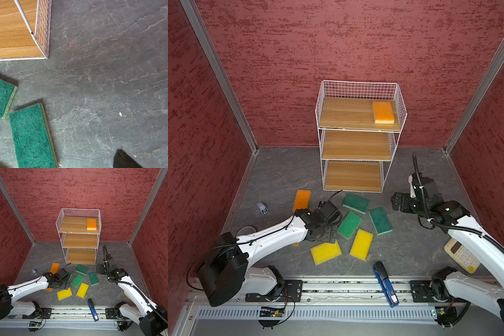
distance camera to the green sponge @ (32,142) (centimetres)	22.9
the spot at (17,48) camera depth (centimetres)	26.9
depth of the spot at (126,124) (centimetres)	26.3
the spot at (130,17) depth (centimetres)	30.3
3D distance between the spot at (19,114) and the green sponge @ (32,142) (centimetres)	5.6
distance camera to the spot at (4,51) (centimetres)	26.7
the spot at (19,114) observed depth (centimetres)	23.7
